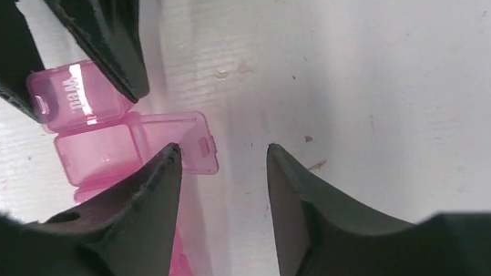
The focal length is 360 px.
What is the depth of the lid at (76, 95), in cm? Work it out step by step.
True span ≈ 3.5 cm
Opposite edges: (34, 106), (112, 86)
Span in pixels = √((112 − 34)² + (106 − 86)²) = 81 px
Distance from the camera = focal length × true span ÷ span in pixels = 360 × 3.5 ÷ 81 = 15.6 cm
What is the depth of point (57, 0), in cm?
11.3
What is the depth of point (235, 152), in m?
0.201
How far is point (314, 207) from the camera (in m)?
0.082
